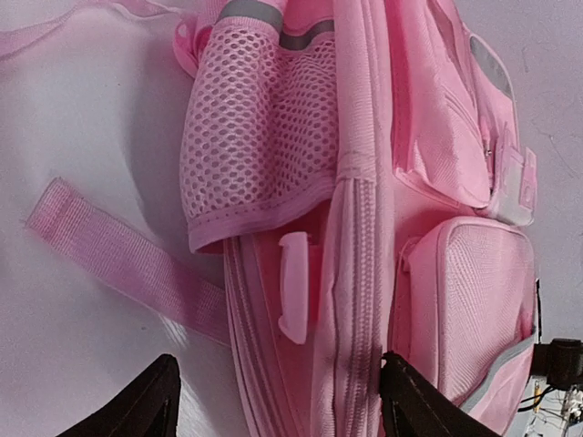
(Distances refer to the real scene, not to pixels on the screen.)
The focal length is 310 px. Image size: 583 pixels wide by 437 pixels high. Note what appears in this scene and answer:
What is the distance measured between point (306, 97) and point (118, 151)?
3.45 inches

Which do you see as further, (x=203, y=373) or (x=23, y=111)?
(x=203, y=373)

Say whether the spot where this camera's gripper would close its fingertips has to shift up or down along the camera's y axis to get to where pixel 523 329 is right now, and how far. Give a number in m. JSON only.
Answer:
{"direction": "down", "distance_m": 0.038}

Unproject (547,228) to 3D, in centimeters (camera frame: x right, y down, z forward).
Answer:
(51.6, 3.1, 45.4)

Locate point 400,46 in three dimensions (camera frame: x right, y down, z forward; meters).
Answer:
(0.046, -0.066, 0.105)

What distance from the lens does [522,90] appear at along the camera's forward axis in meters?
0.399

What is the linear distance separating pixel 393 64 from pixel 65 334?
6.77 inches

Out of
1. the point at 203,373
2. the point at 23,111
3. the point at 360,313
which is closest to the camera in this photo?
the point at 360,313

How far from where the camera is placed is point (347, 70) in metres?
0.091

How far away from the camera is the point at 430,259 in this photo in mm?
103

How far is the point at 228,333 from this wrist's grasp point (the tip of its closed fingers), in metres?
0.057

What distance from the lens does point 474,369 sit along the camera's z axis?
114 mm

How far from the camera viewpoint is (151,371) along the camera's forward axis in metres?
0.077

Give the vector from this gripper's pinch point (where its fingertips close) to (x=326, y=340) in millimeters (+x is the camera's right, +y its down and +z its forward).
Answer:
(11, -17, -14)

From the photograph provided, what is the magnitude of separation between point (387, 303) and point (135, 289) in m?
0.103

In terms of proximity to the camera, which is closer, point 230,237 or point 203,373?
point 230,237

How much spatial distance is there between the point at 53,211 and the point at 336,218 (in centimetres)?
11.3

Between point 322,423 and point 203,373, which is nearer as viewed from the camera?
point 322,423

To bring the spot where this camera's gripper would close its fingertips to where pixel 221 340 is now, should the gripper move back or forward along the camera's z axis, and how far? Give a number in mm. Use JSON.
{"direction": "forward", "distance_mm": 47}

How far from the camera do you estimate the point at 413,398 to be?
66mm

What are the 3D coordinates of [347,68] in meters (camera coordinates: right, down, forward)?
(0.020, -0.046, 0.091)

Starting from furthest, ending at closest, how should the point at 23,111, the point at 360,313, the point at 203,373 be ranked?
the point at 203,373 > the point at 23,111 > the point at 360,313

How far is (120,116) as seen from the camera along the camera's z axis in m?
0.127

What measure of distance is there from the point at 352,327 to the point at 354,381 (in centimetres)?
1.7

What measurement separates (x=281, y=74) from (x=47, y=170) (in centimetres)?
10.6

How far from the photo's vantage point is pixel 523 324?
18.1cm

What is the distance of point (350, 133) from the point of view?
88 millimetres
